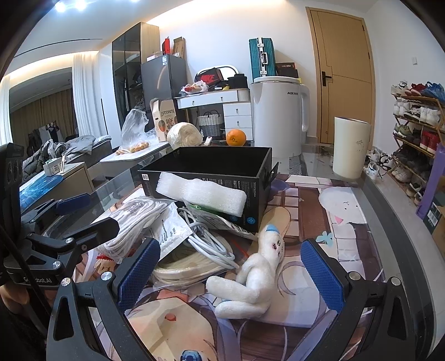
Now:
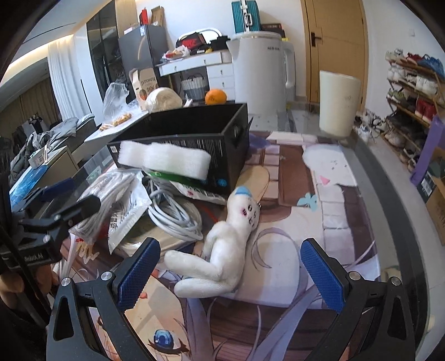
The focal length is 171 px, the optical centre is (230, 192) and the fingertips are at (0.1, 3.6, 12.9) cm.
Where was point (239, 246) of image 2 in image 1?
[272, 275]
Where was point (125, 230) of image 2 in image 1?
[161, 255]
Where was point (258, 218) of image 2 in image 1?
[284, 252]
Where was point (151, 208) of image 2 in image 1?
[192, 238]
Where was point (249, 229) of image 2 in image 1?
[278, 261]
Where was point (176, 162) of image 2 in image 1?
[217, 199]
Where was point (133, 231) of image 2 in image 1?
[167, 257]
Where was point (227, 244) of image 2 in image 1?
[262, 272]
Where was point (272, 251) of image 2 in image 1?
[295, 281]
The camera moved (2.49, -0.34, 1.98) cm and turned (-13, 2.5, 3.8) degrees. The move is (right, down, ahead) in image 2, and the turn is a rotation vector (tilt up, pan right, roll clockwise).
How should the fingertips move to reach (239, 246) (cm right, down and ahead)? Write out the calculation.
Match in image 1: (272, 275)
Lens distortion: too large to triangulate
Estimated depth ≈ 11.7 cm
Right of the camera ≈ 0.6 cm
Down from the camera ≈ 3.9 cm
From the fingertips = (right, down, depth) − fingertips = (0.6, 3.9, 11.7) − (0.1, 3.6, 12.9) = (0.5, 0.3, -1.2) cm
Would closing now pinch that exact spot? yes
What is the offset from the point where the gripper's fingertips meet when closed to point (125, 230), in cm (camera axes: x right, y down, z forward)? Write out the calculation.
Match in image 1: (161, 255)
Lens distortion: too large to triangulate
Estimated depth ≈ 12.4 cm
Right of the camera ≈ -9.0 cm
Down from the camera ≈ 3.3 cm
From the fingertips = (right, down, depth) − fingertips = (-9.0, 3.3, 12.4) − (0.1, 3.6, 12.9) = (-9.1, -0.3, -0.5) cm
Would closing now pinch that exact spot? no
